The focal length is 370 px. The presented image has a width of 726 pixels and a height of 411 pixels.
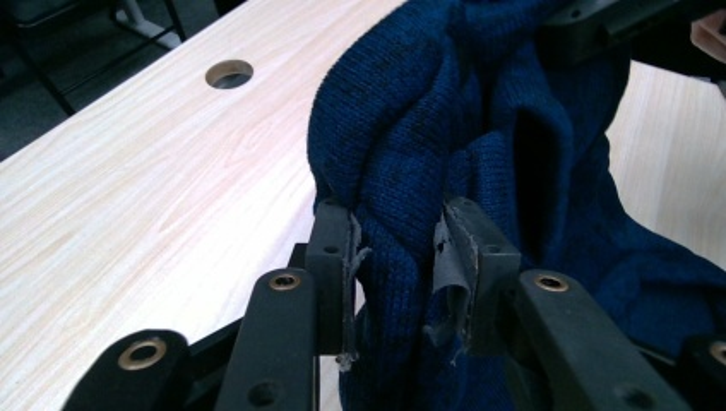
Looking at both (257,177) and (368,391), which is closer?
(368,391)

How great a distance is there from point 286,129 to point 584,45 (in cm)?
26.3

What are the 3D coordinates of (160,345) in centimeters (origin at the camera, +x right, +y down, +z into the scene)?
(-3.1, 2.1, 5.6)

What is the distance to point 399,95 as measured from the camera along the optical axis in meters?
0.083

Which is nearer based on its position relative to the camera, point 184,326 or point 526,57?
point 526,57

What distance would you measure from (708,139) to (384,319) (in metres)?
0.420

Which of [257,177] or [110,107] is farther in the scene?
[110,107]

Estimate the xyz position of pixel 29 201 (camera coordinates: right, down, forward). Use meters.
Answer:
(-0.268, -0.004, 0.297)

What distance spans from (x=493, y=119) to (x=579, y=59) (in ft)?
0.125

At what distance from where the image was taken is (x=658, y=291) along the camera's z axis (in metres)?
0.231

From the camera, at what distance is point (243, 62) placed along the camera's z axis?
0.404 m

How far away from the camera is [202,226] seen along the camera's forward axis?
0.931ft

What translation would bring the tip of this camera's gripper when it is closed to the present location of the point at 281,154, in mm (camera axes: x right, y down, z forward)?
(-81, -52, 213)

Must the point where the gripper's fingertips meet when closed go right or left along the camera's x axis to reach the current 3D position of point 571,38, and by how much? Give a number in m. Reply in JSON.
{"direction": "right", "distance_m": 0.061}

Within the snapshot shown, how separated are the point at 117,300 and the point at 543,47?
0.940 ft

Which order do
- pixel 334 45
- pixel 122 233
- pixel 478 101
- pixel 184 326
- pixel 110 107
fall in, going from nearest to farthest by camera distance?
pixel 478 101
pixel 184 326
pixel 122 233
pixel 110 107
pixel 334 45

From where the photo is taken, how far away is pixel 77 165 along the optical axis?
0.319 meters

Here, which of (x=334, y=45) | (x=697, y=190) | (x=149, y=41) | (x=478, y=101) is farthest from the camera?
(x=149, y=41)

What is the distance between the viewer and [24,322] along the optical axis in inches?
9.52

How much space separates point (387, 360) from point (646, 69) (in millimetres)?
477

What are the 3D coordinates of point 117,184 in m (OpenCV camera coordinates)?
(-0.205, -0.018, 0.307)

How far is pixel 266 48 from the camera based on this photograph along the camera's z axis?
0.419 m

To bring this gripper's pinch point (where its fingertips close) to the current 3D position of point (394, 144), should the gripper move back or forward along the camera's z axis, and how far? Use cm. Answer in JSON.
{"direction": "back", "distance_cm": 2.7}

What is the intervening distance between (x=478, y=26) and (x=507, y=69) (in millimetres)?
18

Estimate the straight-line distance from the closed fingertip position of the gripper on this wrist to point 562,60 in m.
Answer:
0.087

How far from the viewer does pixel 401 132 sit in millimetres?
86

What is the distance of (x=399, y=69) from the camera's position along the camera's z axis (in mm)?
82
